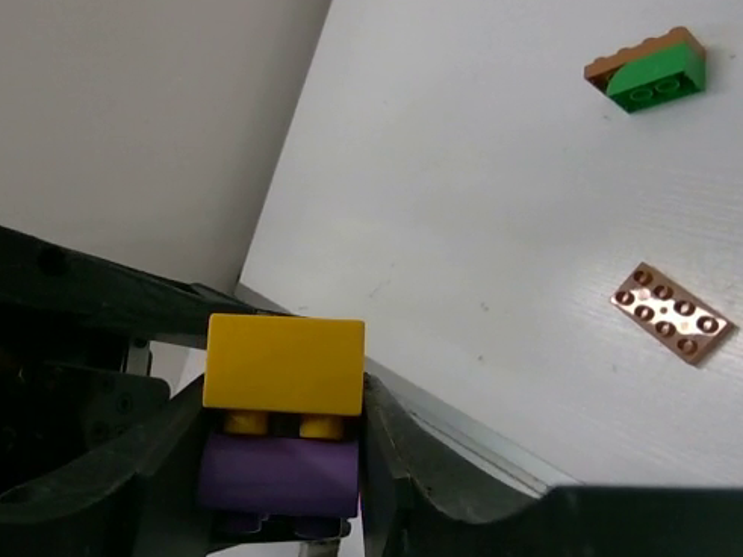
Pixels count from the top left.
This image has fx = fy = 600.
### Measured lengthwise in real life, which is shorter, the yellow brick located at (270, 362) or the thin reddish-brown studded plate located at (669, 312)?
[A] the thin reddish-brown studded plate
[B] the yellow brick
[B] the yellow brick

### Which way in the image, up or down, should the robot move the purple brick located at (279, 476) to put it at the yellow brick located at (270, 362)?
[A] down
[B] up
[B] up

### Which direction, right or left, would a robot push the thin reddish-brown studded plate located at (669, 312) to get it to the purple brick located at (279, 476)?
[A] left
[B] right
[A] left

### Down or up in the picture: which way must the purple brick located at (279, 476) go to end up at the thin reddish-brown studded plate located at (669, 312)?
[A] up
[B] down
[A] up

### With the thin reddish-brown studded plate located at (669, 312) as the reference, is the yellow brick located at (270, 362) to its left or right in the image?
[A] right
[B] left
[B] left

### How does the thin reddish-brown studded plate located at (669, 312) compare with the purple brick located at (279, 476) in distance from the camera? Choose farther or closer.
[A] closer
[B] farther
[B] farther

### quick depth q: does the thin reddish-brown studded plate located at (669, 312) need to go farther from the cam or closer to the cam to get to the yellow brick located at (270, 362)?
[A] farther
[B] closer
[B] closer

